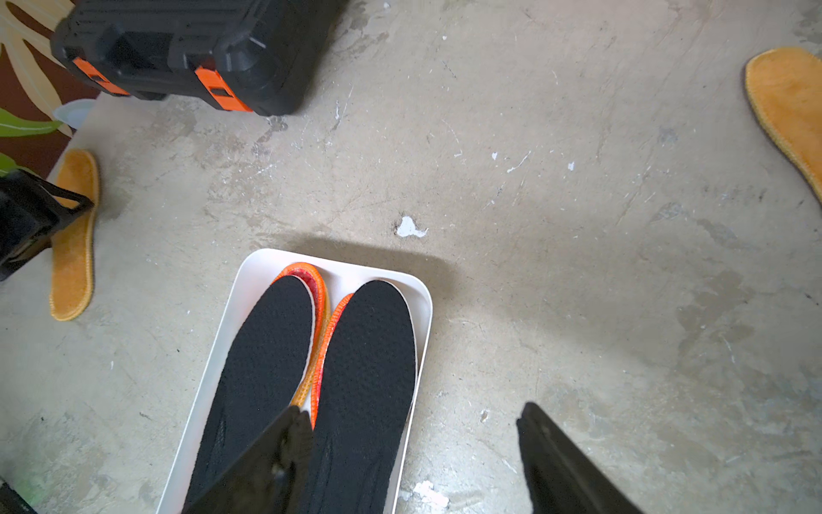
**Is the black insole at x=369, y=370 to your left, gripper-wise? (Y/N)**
Y

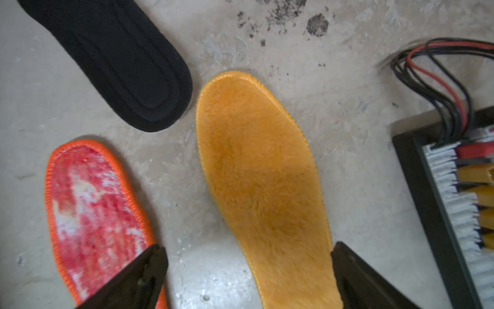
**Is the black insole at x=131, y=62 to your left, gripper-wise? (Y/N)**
Y

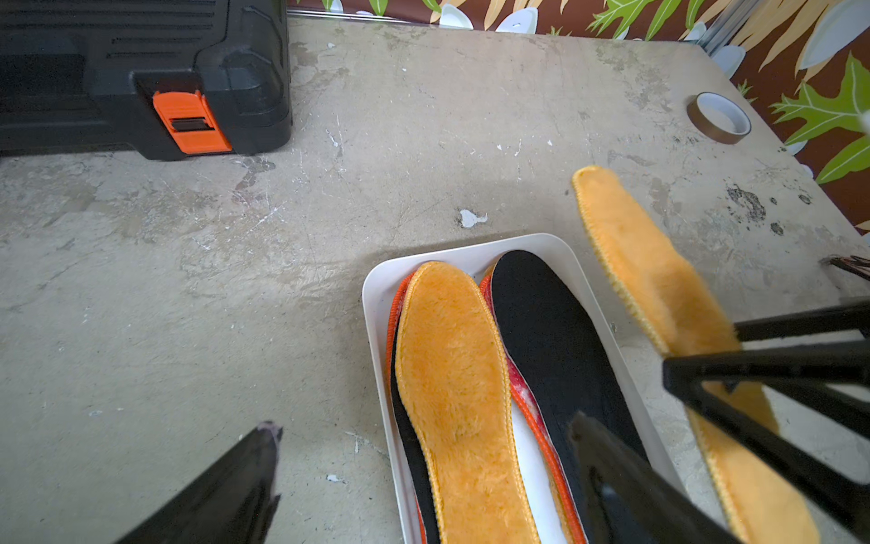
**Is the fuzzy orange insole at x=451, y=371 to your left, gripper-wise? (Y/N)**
N

